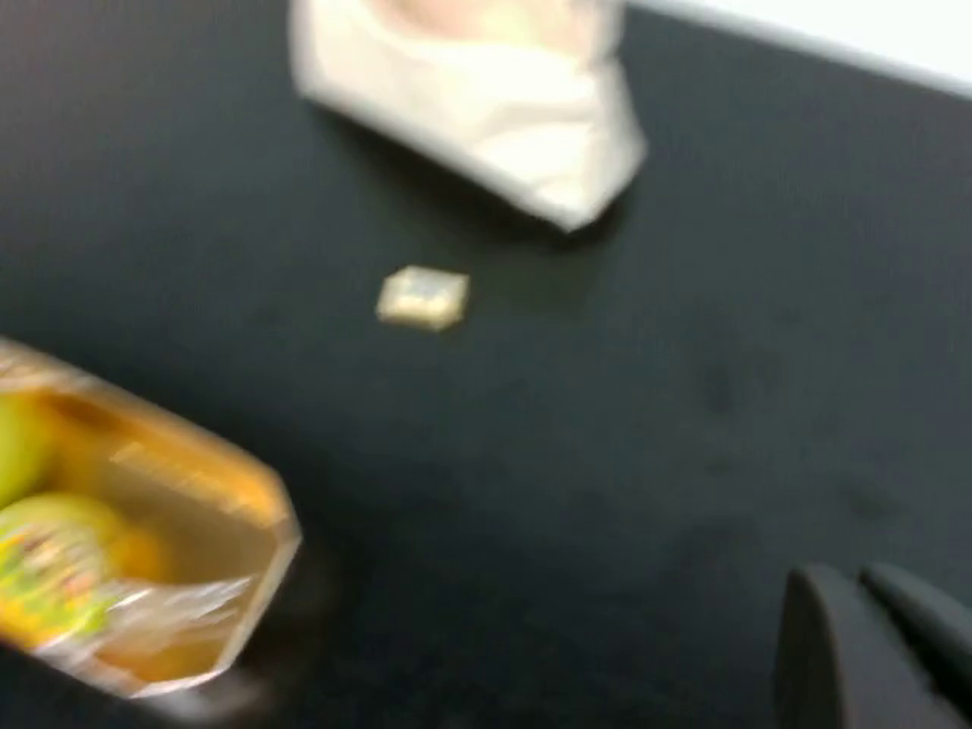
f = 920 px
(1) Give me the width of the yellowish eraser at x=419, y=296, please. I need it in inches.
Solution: Roughly 2in.
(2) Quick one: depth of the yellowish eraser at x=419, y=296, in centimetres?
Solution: Close to 48cm.
